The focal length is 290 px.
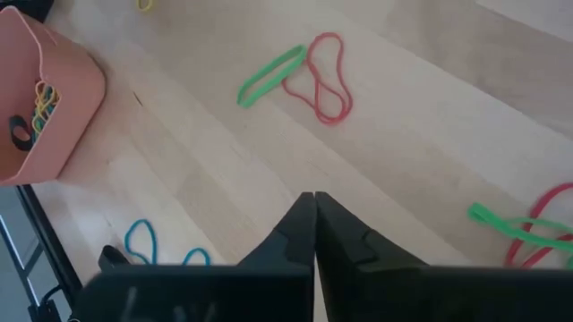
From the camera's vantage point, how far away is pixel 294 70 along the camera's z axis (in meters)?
0.26

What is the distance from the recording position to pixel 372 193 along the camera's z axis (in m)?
0.22

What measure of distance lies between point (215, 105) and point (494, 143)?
237mm

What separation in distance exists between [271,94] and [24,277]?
462 mm

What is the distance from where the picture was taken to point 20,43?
0.38 m

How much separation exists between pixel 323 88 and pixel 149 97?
0.21 m

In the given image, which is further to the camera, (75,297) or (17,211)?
(17,211)

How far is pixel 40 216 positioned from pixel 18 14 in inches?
10.50

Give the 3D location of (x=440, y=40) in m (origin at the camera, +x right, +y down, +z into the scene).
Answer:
(0.112, -0.086, 0.208)

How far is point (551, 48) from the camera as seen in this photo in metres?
0.18

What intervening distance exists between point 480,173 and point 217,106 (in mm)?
230

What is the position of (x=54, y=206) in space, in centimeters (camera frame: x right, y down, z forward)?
(-32.6, 6.4, 40.7)

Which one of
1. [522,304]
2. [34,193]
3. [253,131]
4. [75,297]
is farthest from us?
[34,193]

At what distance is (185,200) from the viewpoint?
0.30 meters

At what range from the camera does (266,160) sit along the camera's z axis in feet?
0.86

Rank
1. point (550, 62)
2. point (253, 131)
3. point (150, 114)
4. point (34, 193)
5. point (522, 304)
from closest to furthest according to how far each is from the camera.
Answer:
point (522, 304), point (550, 62), point (253, 131), point (150, 114), point (34, 193)

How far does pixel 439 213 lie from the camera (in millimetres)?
199

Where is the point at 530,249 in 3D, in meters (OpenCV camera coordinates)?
(0.149, 0.054, 0.175)

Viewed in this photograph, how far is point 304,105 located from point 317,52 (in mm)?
47

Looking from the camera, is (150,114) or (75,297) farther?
(75,297)

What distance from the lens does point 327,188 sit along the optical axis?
23.5cm

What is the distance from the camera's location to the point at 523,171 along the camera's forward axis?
0.18 m

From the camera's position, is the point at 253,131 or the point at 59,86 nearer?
the point at 253,131
